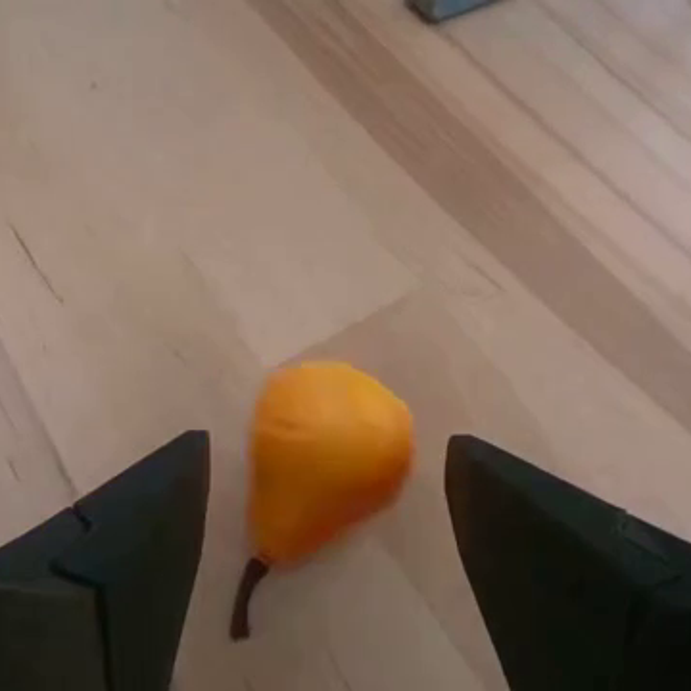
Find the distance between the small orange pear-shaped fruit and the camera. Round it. 10 centimeters
